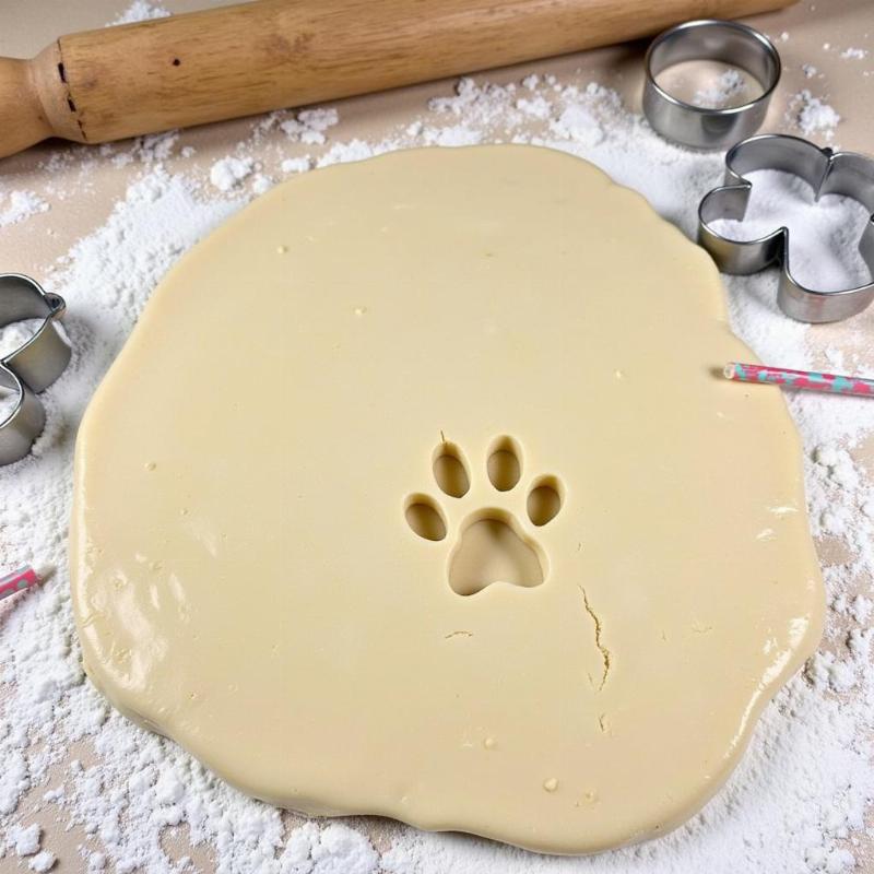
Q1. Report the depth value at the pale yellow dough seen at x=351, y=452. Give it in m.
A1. 0.588

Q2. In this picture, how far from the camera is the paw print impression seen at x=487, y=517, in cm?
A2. 58.0

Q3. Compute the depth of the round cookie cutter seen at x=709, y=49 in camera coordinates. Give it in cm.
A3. 70.7

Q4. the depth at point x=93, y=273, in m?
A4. 0.659

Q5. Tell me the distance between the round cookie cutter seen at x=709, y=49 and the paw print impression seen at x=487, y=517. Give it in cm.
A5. 25.1

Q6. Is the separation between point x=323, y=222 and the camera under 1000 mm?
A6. Yes

